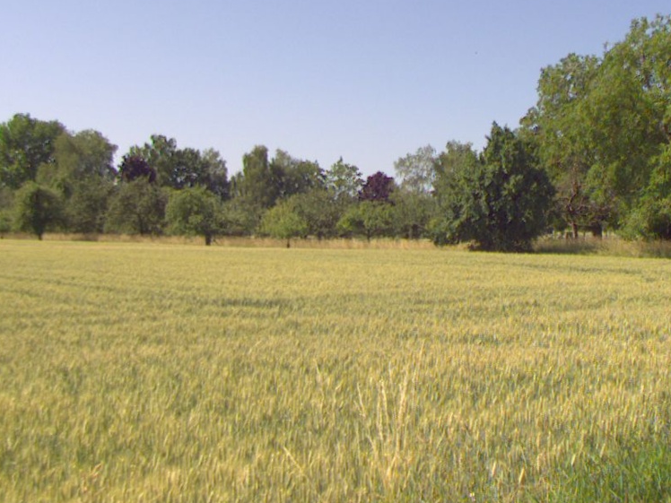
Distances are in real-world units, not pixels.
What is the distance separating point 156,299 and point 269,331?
22.8ft

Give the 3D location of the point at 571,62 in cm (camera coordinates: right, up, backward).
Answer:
(1802, 1384, -6680)

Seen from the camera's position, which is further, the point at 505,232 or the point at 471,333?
the point at 505,232

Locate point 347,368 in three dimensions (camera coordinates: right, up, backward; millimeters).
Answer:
(120, -1035, -8232)

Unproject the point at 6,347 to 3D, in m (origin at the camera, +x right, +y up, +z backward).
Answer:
(-3.77, -1.06, -10.43)

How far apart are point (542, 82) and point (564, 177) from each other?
9929 millimetres

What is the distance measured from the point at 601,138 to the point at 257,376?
48308 millimetres

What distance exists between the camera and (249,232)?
7676cm

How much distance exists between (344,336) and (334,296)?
8492 mm

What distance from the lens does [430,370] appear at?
7326 millimetres

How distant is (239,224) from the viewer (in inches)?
2939

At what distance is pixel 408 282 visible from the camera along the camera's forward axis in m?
23.3

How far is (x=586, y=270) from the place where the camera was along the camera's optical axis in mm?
30379

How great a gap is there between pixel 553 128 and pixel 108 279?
1905 inches

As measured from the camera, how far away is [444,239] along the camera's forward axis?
52.9m

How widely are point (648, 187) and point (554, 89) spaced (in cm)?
1912

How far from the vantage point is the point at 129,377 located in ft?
27.0

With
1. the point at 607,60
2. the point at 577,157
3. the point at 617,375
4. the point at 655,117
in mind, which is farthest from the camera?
the point at 577,157

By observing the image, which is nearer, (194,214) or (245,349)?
(245,349)

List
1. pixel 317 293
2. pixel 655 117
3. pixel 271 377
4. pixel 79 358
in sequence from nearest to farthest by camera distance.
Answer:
pixel 271 377
pixel 79 358
pixel 317 293
pixel 655 117

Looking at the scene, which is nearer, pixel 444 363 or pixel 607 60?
pixel 444 363

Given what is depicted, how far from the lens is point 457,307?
16353mm

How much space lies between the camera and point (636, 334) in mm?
10362
